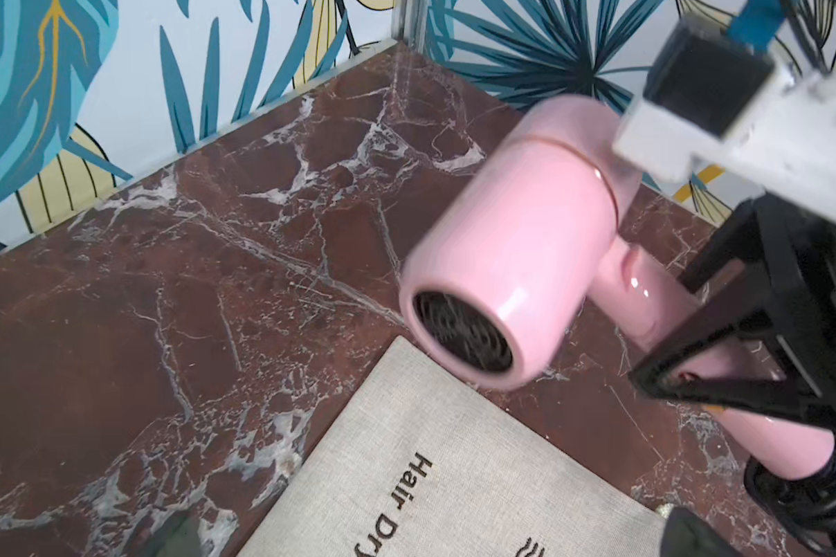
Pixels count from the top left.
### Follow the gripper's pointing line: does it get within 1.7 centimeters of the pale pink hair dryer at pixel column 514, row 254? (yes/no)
no

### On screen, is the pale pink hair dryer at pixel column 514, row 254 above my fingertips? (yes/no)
Yes.

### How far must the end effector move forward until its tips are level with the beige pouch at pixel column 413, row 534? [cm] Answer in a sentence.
The forward distance from the fingertips along the gripper's axis to the beige pouch at pixel column 413, row 534 is 12.7 centimeters.

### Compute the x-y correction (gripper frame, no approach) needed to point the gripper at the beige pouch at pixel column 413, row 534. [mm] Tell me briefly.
Shift 11 millimeters to the left and 185 millimeters down.

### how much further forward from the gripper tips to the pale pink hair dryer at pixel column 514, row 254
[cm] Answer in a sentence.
The along-axis distance from the fingertips to the pale pink hair dryer at pixel column 514, row 254 works out to 9.2 centimeters.

